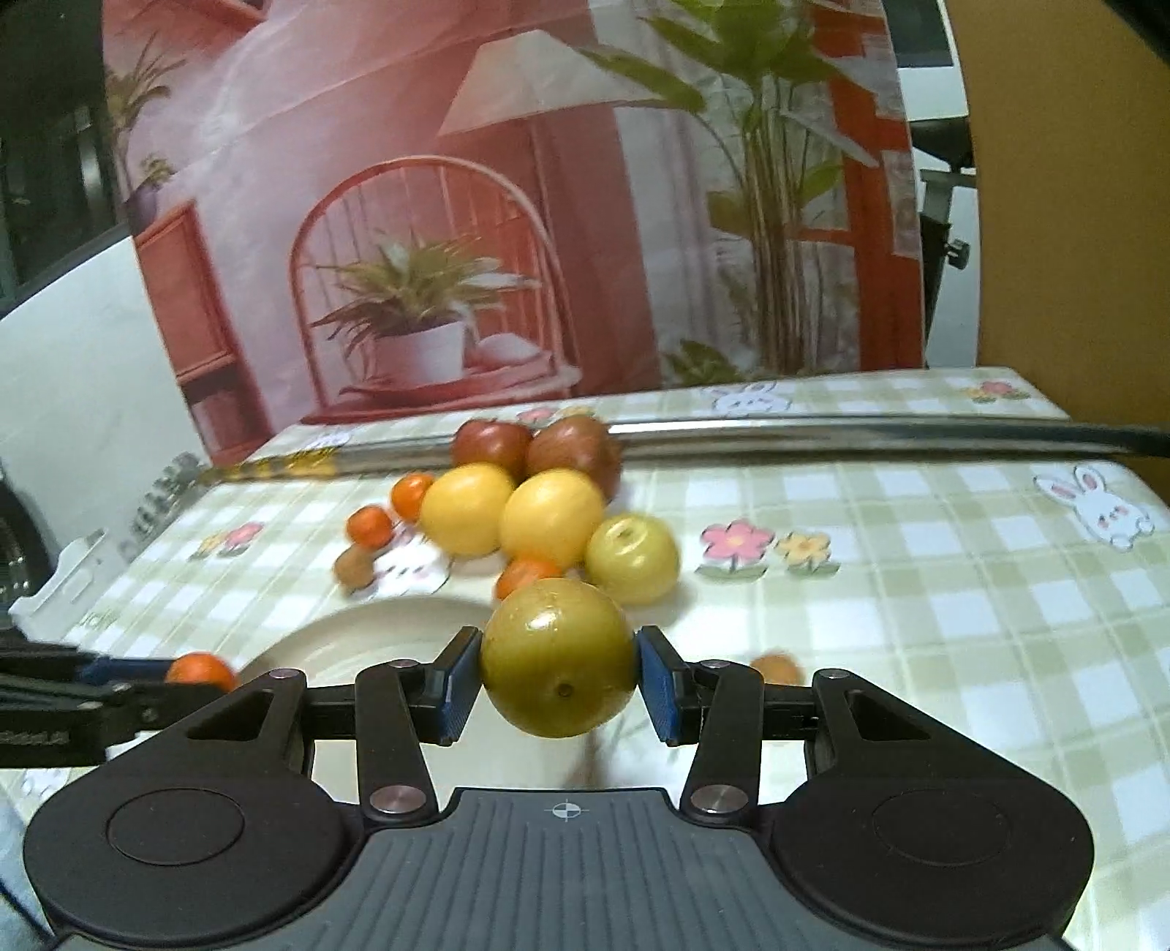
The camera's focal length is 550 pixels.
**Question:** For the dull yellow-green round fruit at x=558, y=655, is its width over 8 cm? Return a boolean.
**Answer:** false

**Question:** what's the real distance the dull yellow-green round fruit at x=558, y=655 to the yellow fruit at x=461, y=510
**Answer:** about 20.8 cm

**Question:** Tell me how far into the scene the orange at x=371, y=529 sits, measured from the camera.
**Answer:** about 36.3 cm

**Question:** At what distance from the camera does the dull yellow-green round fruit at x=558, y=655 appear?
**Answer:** about 12.3 cm

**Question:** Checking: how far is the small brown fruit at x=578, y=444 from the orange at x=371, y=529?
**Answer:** about 15.4 cm

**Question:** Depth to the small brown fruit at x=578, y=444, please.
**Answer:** about 33.2 cm

